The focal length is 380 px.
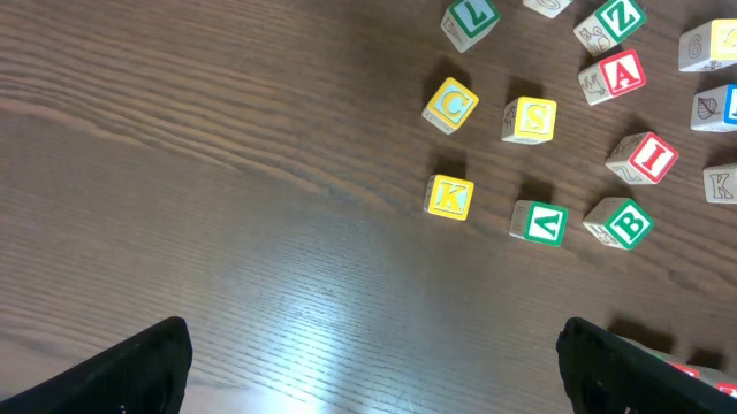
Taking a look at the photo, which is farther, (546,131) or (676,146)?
(676,146)

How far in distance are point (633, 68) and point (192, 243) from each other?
37.9 cm

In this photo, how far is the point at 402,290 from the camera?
0.320 m

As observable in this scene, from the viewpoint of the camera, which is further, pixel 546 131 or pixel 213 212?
pixel 213 212

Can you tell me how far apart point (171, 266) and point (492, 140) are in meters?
0.293

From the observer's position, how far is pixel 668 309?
32.0 centimetres

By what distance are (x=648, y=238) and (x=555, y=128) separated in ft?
0.410

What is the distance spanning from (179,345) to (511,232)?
274 mm

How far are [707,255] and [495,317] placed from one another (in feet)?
0.622

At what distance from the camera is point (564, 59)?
1.016 ft

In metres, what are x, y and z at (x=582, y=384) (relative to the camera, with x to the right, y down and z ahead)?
(0.047, 0.039, 0.082)

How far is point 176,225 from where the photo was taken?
317 mm

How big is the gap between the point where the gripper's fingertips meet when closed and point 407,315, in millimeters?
235

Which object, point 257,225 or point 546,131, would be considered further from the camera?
point 257,225

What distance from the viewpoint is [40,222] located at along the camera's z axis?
318 millimetres

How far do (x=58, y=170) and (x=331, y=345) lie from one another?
0.908ft

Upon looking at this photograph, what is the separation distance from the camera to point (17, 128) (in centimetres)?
31.3

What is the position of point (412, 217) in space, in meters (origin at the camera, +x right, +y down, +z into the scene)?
(0.035, 0.009, 0.316)

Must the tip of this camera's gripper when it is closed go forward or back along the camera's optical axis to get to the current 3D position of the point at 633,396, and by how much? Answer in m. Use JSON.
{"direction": "back", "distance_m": 0.031}

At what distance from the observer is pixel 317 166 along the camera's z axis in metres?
0.314

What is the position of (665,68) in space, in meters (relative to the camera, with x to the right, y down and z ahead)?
(0.246, -0.117, 0.310)

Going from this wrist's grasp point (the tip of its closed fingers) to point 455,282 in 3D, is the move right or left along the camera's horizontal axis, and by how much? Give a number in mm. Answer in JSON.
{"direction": "right", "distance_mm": 73}

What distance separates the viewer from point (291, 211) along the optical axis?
31.6cm

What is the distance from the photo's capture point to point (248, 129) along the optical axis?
313 mm

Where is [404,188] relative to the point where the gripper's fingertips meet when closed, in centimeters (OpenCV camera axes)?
(2.9, -5.0, 22.0)
